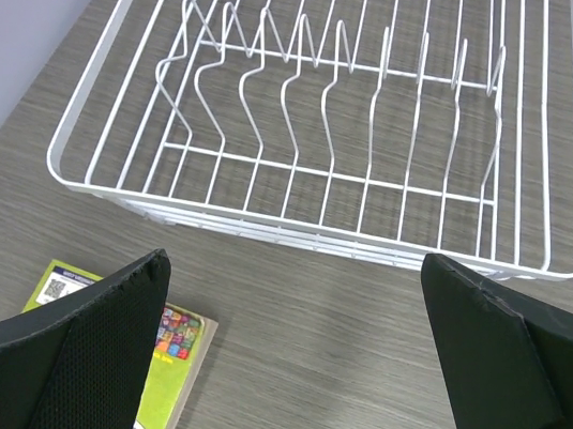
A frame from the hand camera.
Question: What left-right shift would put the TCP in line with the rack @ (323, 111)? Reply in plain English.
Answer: 1.8 centimeters to the right to line up with the rack @ (323, 111).

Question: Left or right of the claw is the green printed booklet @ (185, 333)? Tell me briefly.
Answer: Left, as far as I can tell.

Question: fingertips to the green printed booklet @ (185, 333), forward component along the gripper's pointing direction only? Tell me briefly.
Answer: Around 4.1 centimeters forward.

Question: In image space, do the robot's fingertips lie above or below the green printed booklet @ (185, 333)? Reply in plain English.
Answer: In the camera image, the robot's fingertips are above the green printed booklet @ (185, 333).

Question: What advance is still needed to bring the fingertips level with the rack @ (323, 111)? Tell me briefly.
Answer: Around 22.6 centimeters to go.

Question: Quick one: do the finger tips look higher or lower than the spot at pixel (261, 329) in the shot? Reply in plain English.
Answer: In the shot, the finger tips appear higher than the spot at pixel (261, 329).

